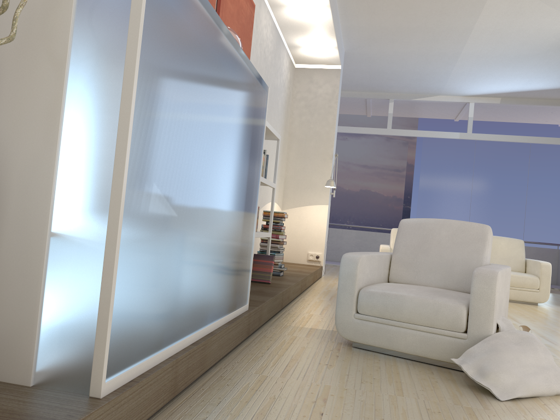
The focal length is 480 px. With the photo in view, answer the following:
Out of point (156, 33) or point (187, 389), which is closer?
point (156, 33)

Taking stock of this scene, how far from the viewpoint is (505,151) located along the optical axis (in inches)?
369

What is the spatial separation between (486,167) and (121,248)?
921 cm

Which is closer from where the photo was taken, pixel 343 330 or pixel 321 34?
pixel 343 330

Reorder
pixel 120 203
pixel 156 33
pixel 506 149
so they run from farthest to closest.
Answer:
pixel 506 149 → pixel 156 33 → pixel 120 203

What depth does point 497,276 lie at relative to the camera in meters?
2.60

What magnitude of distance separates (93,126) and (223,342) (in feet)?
4.56

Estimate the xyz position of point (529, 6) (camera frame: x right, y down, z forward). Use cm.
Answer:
(297, -242, 578)

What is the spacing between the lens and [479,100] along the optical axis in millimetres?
9473

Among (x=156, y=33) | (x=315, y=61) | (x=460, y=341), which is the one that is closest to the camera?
(x=156, y=33)

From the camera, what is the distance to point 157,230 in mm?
1640

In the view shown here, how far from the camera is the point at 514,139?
30.6 feet

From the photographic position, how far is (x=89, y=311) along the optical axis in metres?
1.40

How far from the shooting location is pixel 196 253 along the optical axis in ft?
6.66

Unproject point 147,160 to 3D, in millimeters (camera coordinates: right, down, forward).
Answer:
(-417, -156, 1530)

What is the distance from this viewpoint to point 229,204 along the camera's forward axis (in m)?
2.44

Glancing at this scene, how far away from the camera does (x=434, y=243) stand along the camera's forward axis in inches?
132

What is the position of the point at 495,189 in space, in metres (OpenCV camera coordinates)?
(4.15, -0.40, 9.36)

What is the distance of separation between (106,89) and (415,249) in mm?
2530

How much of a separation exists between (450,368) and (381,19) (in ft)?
16.9

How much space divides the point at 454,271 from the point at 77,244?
99.6 inches

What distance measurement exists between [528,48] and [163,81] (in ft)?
22.8

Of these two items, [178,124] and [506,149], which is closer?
[178,124]
